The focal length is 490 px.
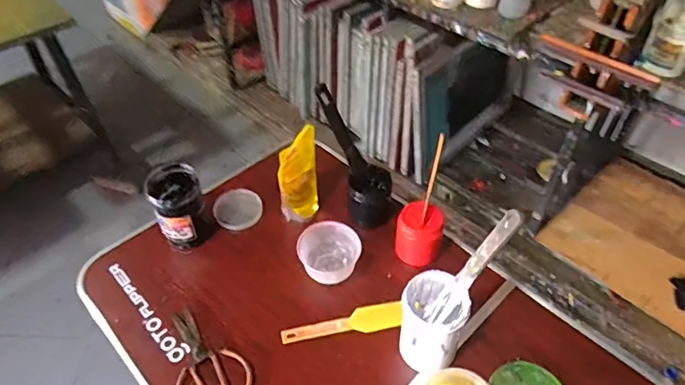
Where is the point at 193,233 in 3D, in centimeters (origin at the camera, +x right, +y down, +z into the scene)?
(-28.4, 7.8, 92.5)

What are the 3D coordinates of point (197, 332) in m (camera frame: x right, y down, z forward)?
(-0.247, 0.240, 0.829)

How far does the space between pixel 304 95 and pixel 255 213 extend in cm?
117.1

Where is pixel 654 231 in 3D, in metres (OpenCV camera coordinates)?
(1.079, 0.136, 1.685)

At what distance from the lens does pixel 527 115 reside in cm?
213.1

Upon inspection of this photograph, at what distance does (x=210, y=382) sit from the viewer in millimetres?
773

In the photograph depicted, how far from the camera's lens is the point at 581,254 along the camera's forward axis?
5.446 feet

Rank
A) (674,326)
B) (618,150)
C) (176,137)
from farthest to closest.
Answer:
(176,137)
(618,150)
(674,326)

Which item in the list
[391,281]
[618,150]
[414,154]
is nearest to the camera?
[391,281]

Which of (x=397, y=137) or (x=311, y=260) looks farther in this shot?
(x=397, y=137)

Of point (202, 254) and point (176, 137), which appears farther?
point (176, 137)

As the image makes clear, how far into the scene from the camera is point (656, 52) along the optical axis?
1.207m

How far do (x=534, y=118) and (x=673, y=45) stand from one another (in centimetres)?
95.2

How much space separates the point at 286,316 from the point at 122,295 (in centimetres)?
30.6

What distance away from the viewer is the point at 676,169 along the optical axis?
1.926 m

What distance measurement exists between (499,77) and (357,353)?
1.580 meters

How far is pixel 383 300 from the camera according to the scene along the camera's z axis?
90.0cm

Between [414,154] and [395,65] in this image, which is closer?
[395,65]

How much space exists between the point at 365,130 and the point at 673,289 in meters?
1.155

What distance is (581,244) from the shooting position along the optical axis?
167.0 centimetres

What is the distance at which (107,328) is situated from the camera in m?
0.829

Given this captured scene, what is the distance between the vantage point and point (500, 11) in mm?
1472

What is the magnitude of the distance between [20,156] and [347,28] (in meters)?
1.306
